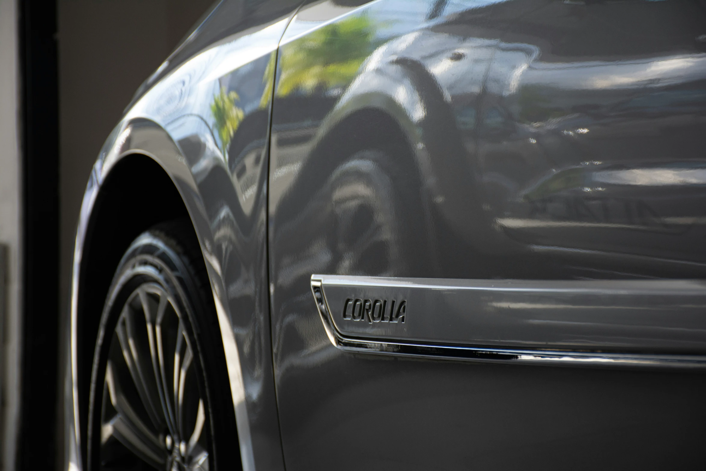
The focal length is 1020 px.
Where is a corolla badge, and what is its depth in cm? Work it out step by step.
Pixel: (374, 310)
Opposite edges: (343, 309), (406, 310)
Size in the image = √((406 - 343)² + (310 - 309)²) = 63 px
Actual size ≈ 7.1 cm
Distance = focal length · actual size / size in the image = 1020 · 7.1 / 63 = 115.0 cm
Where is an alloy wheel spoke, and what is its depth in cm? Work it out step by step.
Pixel: (139, 365)
Opposite edges: (125, 307), (157, 427)
Size in the image = √((157 - 125)² + (427 - 307)²) = 124 px
Actual size ≈ 19.9 cm
Distance = focal length · actual size / size in the image = 1020 · 19.9 / 124 = 163.7 cm
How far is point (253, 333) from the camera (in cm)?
130.5
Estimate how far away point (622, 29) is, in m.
0.99
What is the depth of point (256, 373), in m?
1.30
